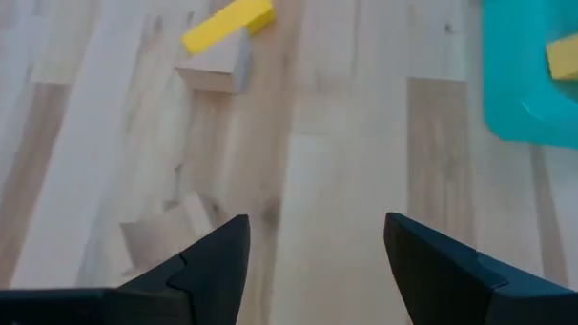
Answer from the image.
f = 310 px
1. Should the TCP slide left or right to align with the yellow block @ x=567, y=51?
Right
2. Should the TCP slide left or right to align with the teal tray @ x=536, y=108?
Right
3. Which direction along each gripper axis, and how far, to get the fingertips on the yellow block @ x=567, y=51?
0.202 m to the right, then 0.064 m up, then 0.155 m forward
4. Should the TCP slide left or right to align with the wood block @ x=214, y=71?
Left
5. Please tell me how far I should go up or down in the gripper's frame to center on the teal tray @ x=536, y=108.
0.031 m up
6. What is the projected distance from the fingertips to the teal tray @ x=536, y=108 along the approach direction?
About 0.088 m
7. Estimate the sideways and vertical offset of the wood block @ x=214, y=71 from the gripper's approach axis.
0.062 m to the left, then 0.050 m up
